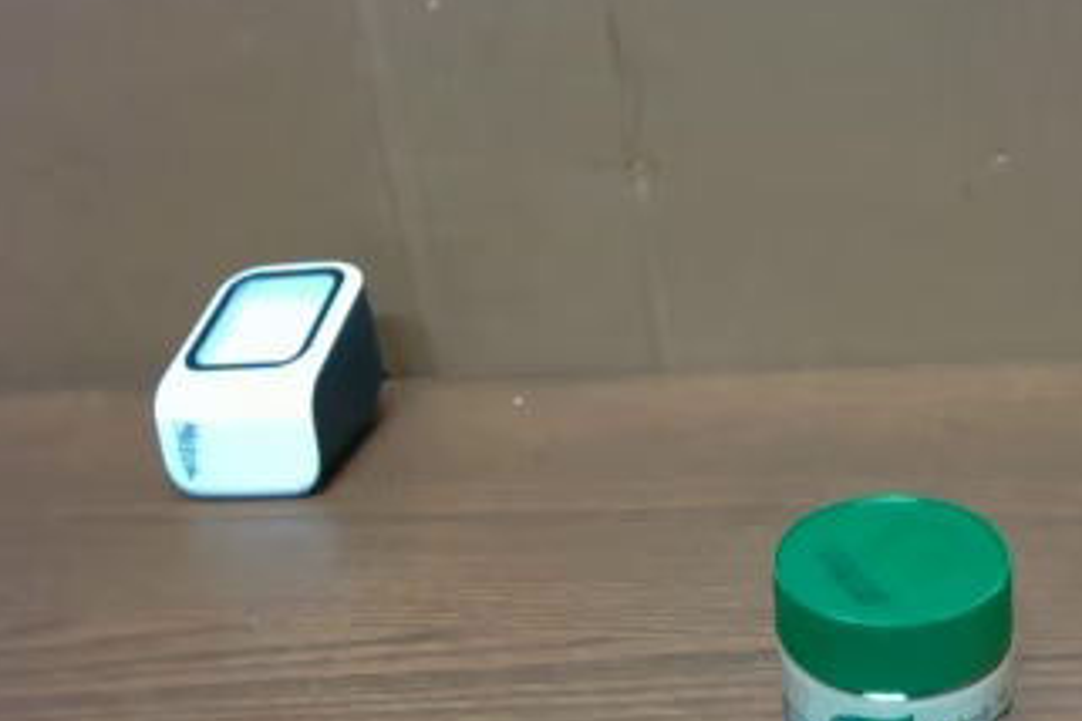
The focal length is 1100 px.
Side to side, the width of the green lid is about 6 centimeters.
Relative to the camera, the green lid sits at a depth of 30 centimeters.
